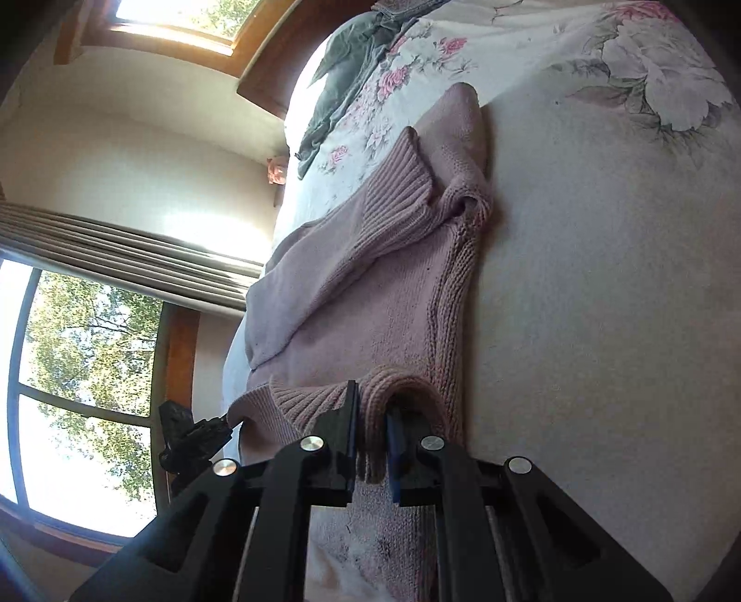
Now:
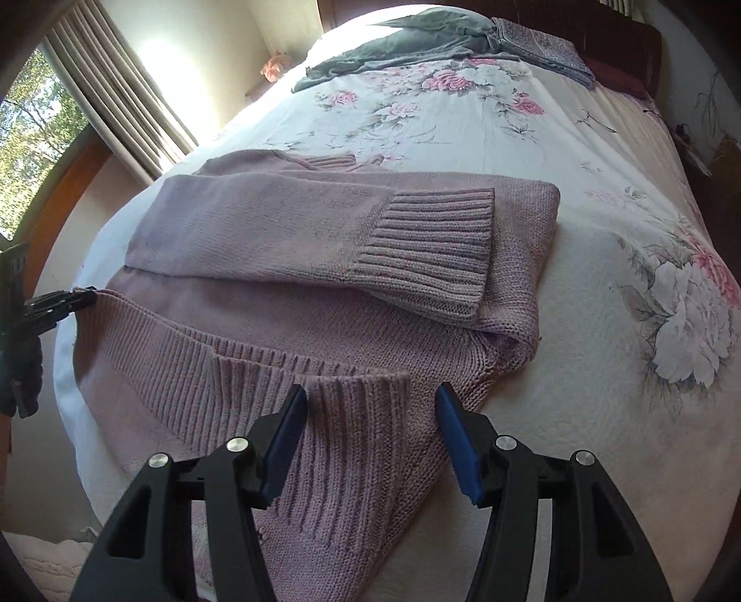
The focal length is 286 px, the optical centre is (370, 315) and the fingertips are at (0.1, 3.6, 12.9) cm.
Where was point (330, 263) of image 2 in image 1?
[344, 255]
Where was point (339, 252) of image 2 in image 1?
[349, 245]
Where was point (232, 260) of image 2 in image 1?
[301, 303]
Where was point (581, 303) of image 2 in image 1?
[533, 132]
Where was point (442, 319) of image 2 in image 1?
[423, 230]
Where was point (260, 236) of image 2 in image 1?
[311, 276]
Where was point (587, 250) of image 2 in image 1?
[520, 96]
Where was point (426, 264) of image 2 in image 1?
[395, 206]
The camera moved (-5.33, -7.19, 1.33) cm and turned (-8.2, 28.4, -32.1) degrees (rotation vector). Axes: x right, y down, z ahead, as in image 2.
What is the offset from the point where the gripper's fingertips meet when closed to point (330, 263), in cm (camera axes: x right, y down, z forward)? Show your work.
In image 1: (344, 255)
Lens distortion: small
Without the rotation = (344, 255) rotated by (8.2, -28.4, 32.1) degrees = (244, 149)
Disparity in y = 149 - 263 = -114 px
Pixels from centre = 149 - 315 = -166 px
Depth = (focal length * move down - pixels from centre * move ahead) / disparity = (286 * (-7.19) - (-166) * 1.33) / (-114) = (-2056.34 - (-220.78)) / (-114) = -1835.56 / (-114) = 16.1 cm
Right of the camera = (x - centre x) * depth / focal length = (330 - 370) * 16.1 / 286 = -2.3 cm
Down from the camera = (y - centre y) * depth / focal length = (263 - 315) * 16.1 / 286 = -2.9 cm
From the fingertips = (right, down, depth) - fingertips = (-2.3, -2.9, 16.1) - (0.1, 3.6, 12.9) = (-2.4, -6.5, 3.2) cm
Would the fingertips close on that exact spot? no
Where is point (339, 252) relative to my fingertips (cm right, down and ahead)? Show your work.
In image 1: (349, 245)
Lens distortion: small
Without the rotation = (349, 245) rotated by (8.2, -28.4, 32.1) degrees = (257, 144)
Disparity in y = 144 - 252 = -108 px
Pixels from centre = 144 - 315 = -171 px
Depth = (focal length * move down - pixels from centre * move ahead) / disparity = (286 * (-7.19) - (-171) * 1.33) / (-108) = (-2056.34 - (-227.43)) / (-108) = -1828.91 / (-108) = 16.9 cm
Right of the camera ~ -1.9 cm
Down from the camera ~ -3.9 cm
From the fingertips = (right, down, depth) - fingertips = (-1.9, -3.9, 16.9) - (0.1, 3.6, 12.9) = (-2.0, -7.5, 4.0) cm
Would the fingertips close on that exact spot? no
